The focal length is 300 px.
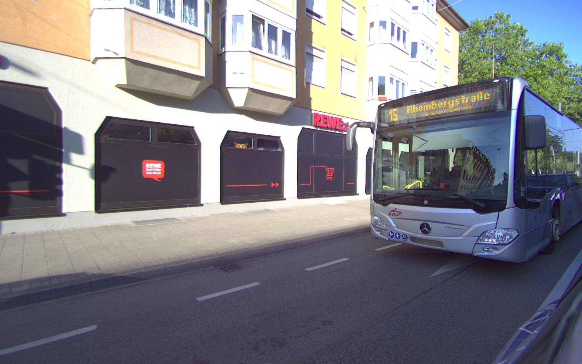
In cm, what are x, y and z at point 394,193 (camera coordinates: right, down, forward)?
(197, 27, 551)

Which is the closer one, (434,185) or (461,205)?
(461,205)

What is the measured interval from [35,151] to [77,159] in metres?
0.82

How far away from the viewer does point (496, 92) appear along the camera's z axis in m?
4.50

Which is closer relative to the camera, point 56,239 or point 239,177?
point 56,239

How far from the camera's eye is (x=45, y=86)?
7.10 metres

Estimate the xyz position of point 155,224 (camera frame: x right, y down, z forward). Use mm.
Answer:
(-3474, 1171, 7938)

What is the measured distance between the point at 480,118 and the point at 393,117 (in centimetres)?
148

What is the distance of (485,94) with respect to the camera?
15.1ft

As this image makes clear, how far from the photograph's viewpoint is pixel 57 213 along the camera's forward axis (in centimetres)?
724

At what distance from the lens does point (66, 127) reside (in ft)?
24.1

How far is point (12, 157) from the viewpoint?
22.1 feet

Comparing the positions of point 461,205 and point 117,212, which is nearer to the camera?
point 461,205

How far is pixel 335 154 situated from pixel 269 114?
428 centimetres

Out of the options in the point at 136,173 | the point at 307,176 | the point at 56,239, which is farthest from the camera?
the point at 307,176

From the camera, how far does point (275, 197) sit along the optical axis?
1191cm

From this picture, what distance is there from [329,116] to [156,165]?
7.90m

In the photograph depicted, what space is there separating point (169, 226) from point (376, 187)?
5.22 metres

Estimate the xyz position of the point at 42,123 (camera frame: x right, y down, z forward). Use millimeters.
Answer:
(-5764, -1237, 7098)

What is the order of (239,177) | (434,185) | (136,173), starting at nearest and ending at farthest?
1. (434,185)
2. (136,173)
3. (239,177)

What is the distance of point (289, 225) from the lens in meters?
8.03

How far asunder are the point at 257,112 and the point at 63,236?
6.99m

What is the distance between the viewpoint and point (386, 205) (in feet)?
18.7
